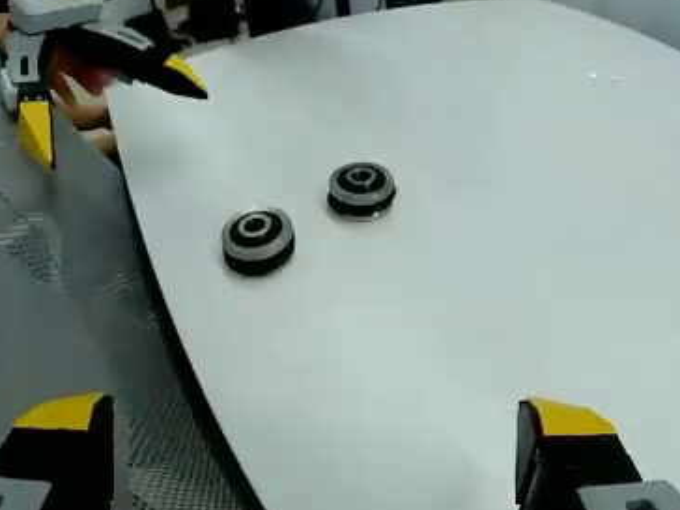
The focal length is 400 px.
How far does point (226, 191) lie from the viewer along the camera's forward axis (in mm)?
272

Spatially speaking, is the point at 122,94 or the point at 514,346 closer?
the point at 514,346

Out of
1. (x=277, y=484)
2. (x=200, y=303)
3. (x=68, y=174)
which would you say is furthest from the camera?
(x=68, y=174)

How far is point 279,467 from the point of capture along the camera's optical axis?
0.479ft

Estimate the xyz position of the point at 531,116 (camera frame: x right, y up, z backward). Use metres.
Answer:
(0.175, 0.119, -0.313)

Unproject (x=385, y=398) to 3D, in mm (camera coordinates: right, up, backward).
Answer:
(20, -63, -164)

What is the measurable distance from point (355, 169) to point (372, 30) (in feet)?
1.331

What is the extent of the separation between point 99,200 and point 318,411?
223 millimetres

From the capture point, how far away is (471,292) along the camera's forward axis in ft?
0.647

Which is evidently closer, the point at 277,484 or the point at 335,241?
the point at 277,484

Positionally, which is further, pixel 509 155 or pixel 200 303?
pixel 509 155

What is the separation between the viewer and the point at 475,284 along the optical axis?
20.0 centimetres

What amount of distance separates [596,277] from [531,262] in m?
0.042

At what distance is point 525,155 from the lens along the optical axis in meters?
0.273

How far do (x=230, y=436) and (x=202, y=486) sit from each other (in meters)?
0.027

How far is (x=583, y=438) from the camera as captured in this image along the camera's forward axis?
0.078 m

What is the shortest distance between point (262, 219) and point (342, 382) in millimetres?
104

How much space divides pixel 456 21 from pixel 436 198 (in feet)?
1.599

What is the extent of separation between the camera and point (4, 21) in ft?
0.598

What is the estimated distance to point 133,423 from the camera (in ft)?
0.487

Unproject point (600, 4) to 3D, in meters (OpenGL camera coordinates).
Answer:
(1.217, 1.072, -1.236)

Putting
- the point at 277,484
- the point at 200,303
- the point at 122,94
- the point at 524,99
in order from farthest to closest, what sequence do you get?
the point at 122,94, the point at 524,99, the point at 200,303, the point at 277,484

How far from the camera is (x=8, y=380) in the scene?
0.341ft
